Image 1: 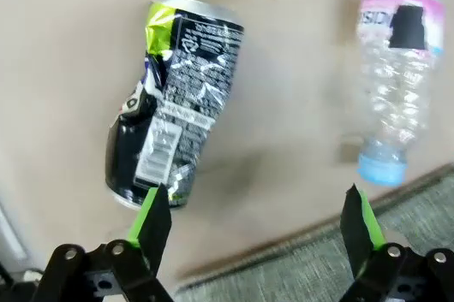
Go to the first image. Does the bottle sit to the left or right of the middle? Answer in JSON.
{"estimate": "right"}
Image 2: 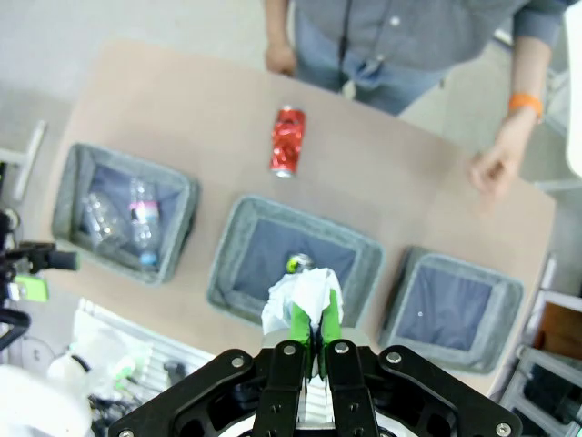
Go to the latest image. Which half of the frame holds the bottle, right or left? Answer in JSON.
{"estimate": "left"}
